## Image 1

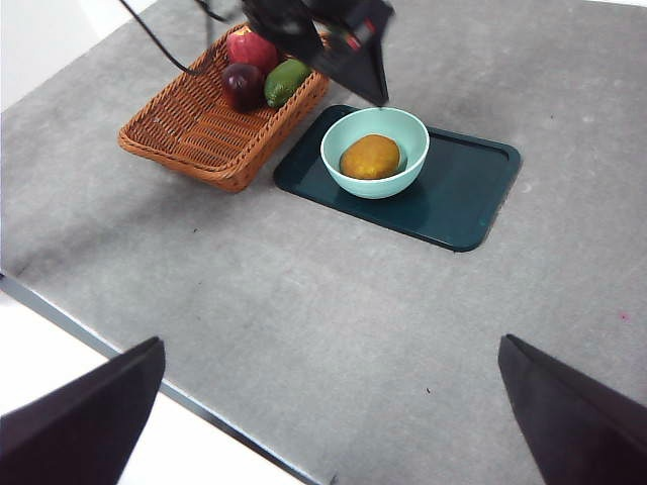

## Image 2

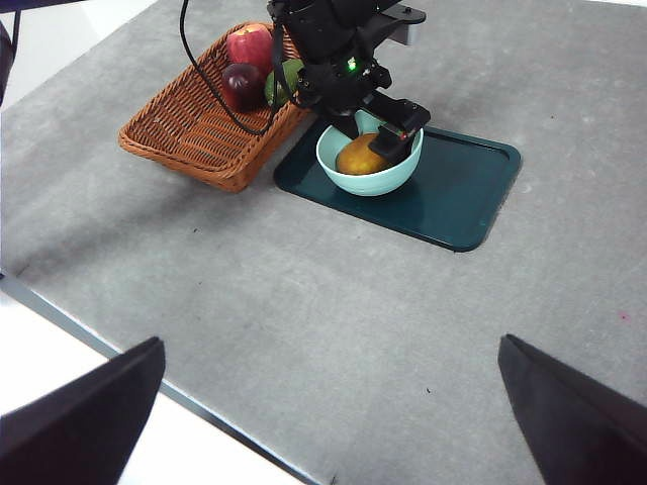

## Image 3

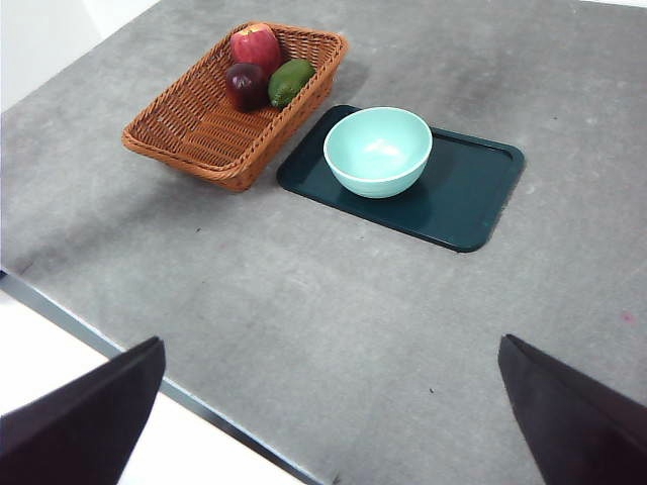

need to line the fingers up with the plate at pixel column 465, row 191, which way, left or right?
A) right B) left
A
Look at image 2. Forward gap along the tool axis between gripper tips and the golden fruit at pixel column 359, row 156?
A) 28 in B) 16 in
B
